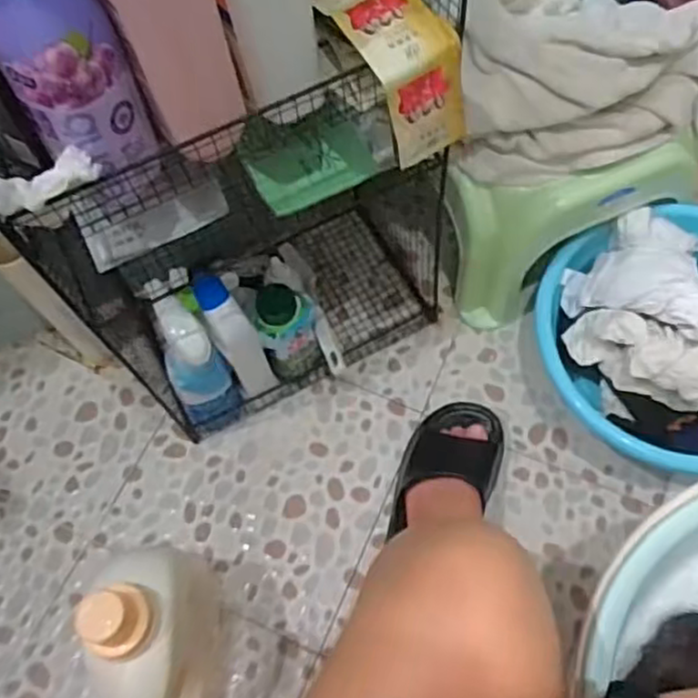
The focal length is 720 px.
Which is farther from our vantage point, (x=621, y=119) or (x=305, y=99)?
(x=621, y=119)

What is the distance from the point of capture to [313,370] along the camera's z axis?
0.927 meters

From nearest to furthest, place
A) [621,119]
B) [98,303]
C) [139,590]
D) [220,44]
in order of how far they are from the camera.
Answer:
[220,44], [139,590], [621,119], [98,303]

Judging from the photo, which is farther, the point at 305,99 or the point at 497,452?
the point at 497,452

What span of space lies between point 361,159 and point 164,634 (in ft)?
1.472

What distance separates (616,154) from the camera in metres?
0.769

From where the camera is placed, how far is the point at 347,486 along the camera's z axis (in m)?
0.888

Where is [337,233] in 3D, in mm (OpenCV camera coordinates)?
(-16, -167, 1033)

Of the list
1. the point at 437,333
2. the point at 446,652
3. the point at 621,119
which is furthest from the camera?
the point at 437,333

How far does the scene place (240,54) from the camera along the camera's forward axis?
0.484 meters

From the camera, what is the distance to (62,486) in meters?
0.929

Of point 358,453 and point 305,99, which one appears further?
point 358,453

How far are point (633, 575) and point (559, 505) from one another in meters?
0.375

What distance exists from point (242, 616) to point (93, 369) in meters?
0.379

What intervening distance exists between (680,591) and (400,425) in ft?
1.390

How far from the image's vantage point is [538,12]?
0.759m

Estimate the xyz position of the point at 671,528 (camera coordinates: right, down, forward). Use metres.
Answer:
(0.225, 0.124, 0.506)

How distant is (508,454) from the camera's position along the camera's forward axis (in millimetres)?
887

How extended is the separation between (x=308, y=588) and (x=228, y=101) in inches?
22.38

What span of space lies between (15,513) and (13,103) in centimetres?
60.9

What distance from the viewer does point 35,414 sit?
970mm

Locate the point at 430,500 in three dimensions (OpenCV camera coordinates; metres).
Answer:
(0.089, 0.163, 0.791)

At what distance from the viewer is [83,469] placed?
3.078ft
